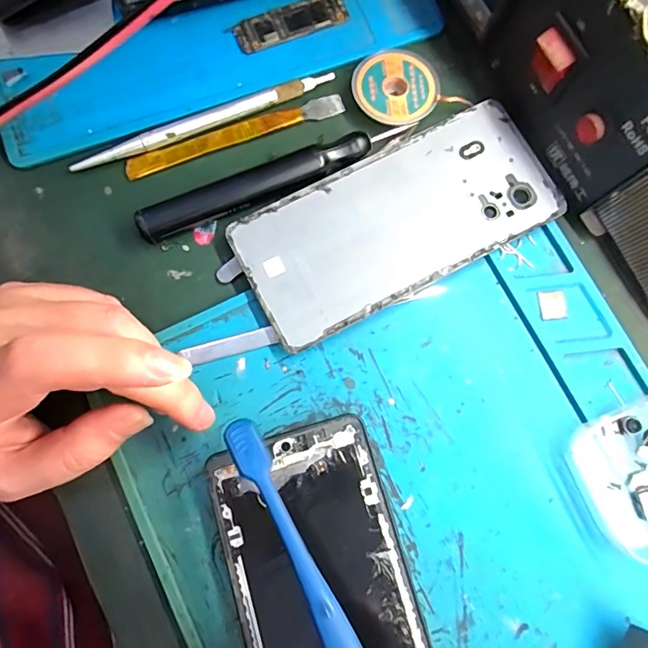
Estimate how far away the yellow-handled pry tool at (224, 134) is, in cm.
24.6
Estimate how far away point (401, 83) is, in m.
0.240
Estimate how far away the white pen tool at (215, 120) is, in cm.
24.2
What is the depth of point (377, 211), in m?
0.231
